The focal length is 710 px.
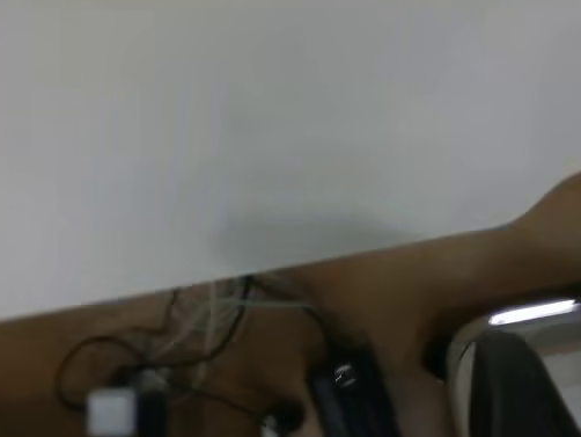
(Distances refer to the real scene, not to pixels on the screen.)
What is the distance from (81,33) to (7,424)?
1317 millimetres

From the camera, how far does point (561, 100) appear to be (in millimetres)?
457

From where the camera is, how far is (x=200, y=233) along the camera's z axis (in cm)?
48.7

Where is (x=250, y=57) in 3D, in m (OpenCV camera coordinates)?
(-0.027, -0.109, 0.480)

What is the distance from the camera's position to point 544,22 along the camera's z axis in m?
0.46

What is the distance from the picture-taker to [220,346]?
151.5 centimetres

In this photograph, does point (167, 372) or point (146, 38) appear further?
point (167, 372)

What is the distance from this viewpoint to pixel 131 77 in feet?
1.60

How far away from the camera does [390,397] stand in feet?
4.96

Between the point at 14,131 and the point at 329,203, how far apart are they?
0.732 ft

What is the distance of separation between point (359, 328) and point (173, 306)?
40.1 centimetres

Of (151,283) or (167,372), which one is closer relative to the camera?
(151,283)

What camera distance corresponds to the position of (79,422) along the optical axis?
1.56m

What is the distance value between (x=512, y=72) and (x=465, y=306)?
1087 mm

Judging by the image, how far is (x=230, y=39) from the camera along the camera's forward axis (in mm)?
481

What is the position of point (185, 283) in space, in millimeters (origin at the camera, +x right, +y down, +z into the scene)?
(-72, 45, 490)

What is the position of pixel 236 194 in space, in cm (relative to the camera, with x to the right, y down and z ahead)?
(-3.7, -1.7, 48.3)

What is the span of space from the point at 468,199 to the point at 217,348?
1.13 m

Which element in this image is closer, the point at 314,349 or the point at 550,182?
the point at 550,182

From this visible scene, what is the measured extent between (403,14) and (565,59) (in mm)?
108

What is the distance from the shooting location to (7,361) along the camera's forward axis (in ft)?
5.15
